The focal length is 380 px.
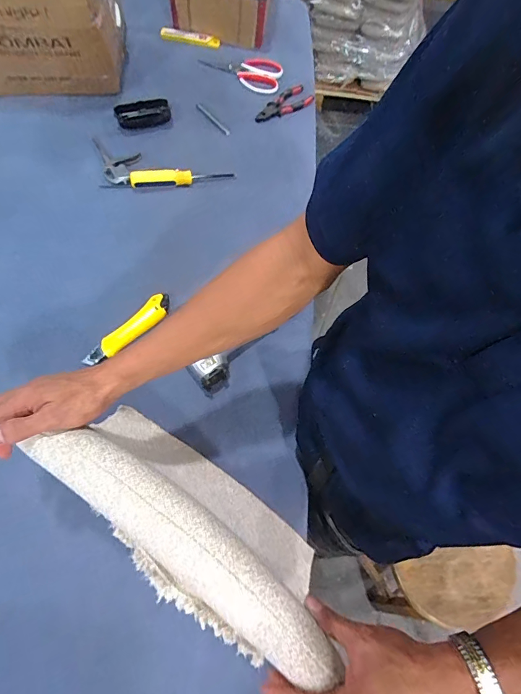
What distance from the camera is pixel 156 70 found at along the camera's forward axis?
0.838m

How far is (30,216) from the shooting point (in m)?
0.655

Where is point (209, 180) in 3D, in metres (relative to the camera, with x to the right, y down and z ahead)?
(-0.100, -0.328, 0.747)

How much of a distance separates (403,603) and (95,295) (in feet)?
3.555

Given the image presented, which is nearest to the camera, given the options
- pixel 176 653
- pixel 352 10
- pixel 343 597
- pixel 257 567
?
pixel 257 567

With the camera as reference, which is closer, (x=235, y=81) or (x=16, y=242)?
(x=16, y=242)

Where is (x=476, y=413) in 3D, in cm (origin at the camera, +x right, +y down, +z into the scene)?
(14.1, 4.4, 24.8)

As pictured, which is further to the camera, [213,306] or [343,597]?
[343,597]

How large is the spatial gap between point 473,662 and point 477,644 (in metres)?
0.016

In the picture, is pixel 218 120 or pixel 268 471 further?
pixel 218 120

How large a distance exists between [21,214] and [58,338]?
230mm

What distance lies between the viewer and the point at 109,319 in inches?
26.13

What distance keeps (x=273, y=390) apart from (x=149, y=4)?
1.061 m

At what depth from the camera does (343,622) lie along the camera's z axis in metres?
0.350

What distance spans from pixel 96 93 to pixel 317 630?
3.302 ft

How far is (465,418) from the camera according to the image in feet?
0.848

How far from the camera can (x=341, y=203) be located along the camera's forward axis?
33.2cm

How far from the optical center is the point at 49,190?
0.682 m

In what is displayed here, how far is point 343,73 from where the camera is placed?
1.683 meters

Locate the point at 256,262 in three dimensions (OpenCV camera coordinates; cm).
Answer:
(-0.4, -8.6, 38.4)

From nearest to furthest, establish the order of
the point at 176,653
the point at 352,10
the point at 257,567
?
the point at 257,567 < the point at 176,653 < the point at 352,10

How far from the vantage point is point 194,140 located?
2.528ft

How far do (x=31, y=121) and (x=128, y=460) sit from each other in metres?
0.725
